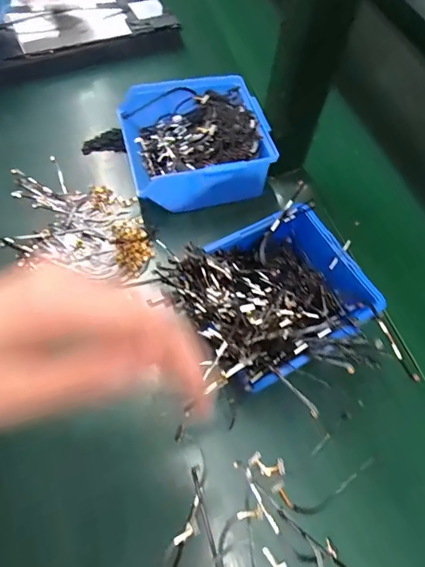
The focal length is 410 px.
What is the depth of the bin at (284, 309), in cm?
33.2
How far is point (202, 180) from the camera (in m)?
0.389
